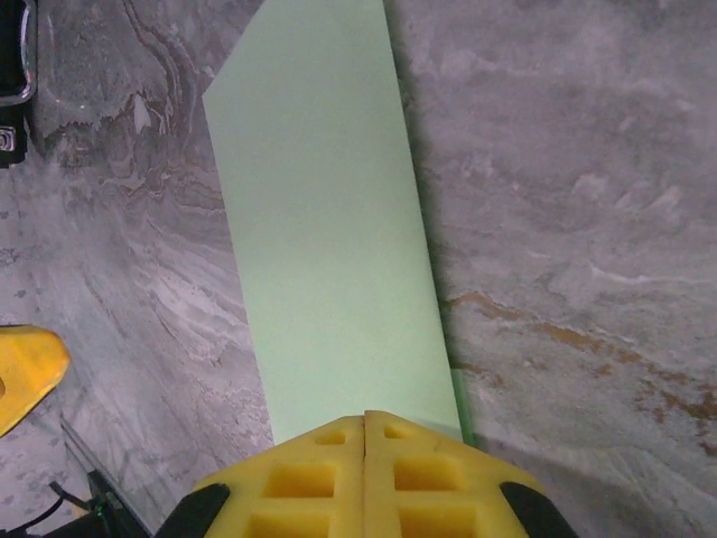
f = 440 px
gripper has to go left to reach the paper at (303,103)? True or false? True.
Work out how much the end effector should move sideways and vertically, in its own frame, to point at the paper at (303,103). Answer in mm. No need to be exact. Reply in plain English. The in-plane displacement from the gripper axis to the paper at (303,103) amounts to 17 millimetres left and 61 millimetres up.
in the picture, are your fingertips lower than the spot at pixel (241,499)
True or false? False.
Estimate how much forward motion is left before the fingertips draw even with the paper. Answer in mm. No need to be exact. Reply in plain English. Along the gripper's pointing direction, the paper lies ahead of the fingertips by 66 millimetres.
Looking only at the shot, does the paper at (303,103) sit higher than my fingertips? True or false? True.
